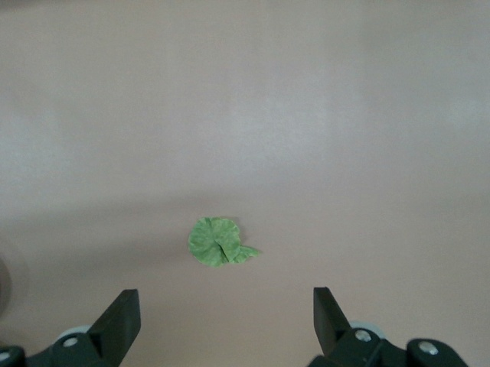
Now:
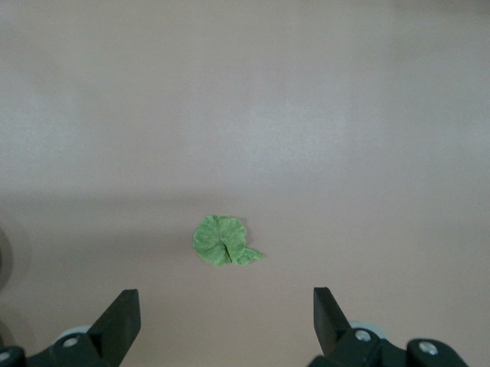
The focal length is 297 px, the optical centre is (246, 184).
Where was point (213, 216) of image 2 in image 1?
[206, 219]
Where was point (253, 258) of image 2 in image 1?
[248, 255]
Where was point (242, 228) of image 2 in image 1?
[235, 227]
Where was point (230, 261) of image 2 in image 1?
[226, 261]
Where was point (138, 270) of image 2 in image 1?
[137, 279]
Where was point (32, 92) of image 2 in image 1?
[11, 114]
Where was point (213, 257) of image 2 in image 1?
[210, 258]
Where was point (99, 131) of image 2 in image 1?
[83, 146]
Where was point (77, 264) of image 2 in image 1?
[76, 280]
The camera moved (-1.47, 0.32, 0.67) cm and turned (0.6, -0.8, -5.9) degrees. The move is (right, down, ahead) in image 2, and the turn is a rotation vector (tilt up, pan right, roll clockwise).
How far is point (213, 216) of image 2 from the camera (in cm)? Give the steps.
Match in image 1: (206, 219)
Lens distortion: small
Without the rotation = (206, 219) rotated by (-0.6, 0.8, 5.9) degrees = (207, 218)
Shift in x = 207 − 213 = -6 px, too small to triangulate
Depth ≈ 60.1 cm
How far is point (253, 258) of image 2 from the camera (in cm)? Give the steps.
Match in image 1: (248, 255)
Lens distortion: small
Without the rotation = (248, 255) rotated by (-0.6, 0.8, 5.9) degrees = (245, 258)
Shift in x = 245 − 253 = -8 px, too small to triangulate
Depth ≈ 60.8 cm
